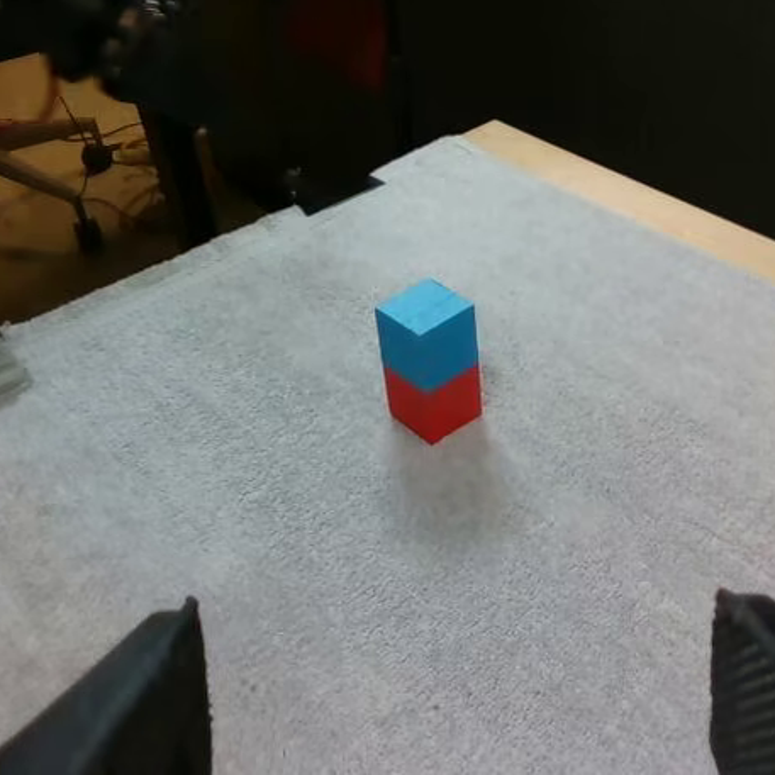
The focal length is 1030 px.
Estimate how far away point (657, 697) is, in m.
0.448
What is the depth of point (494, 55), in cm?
110.0
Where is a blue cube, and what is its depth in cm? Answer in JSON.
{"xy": [428, 334], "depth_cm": 54.1}
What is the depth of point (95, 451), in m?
0.612
